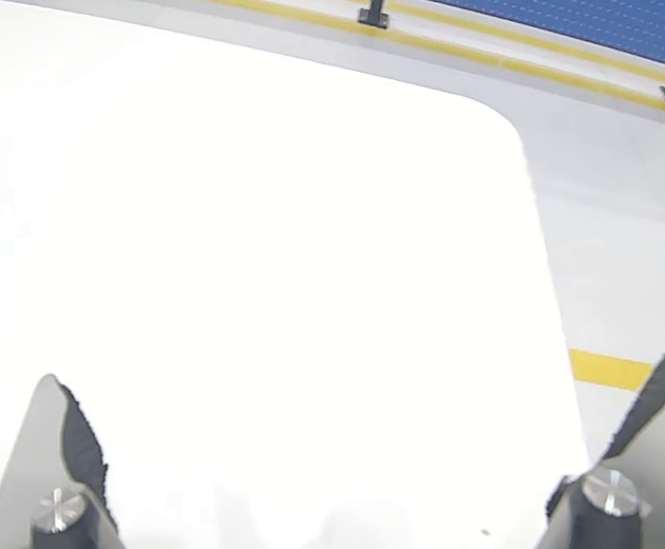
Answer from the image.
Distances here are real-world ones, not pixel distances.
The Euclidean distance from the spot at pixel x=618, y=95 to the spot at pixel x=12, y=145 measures 106 inches.
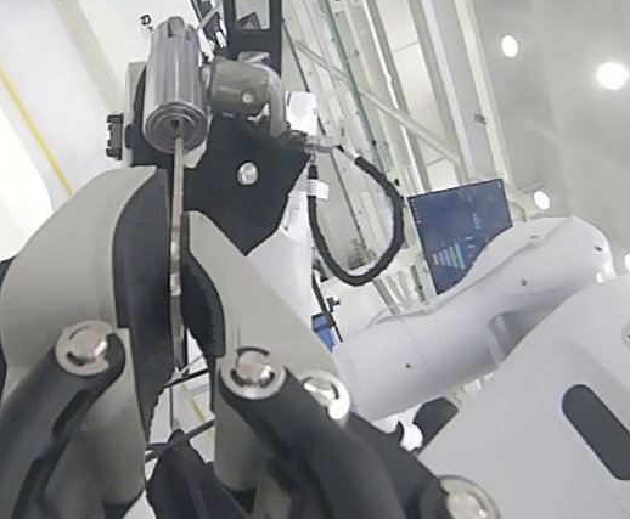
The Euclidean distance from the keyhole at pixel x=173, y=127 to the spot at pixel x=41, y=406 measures 4 inches.
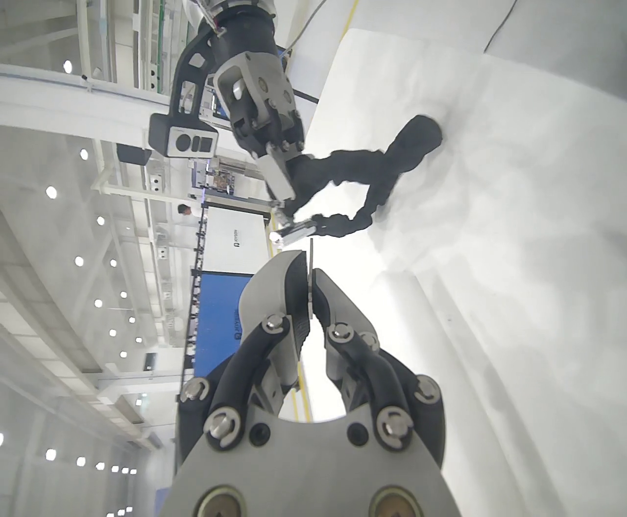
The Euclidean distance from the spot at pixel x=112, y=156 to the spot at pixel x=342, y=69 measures 216 inches.
